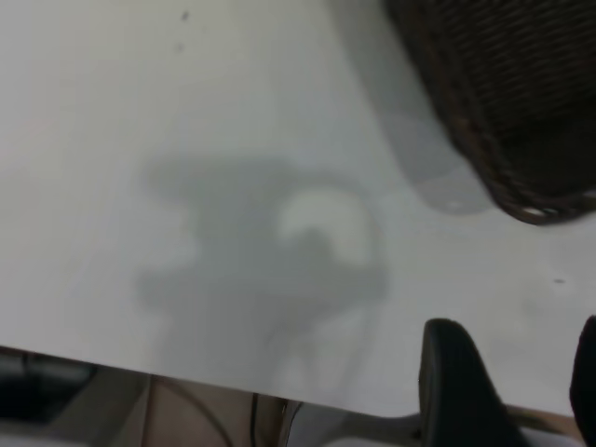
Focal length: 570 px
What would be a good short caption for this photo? Dark woven basket on a white tabletop
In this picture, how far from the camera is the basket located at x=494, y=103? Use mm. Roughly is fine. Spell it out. three hundred seventy-two millimetres
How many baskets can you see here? There is one basket.
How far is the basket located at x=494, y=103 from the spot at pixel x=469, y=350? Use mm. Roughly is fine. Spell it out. two hundred ninety-eight millimetres
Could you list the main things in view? White tabletop, dark basket, black gripper fingers, shadows
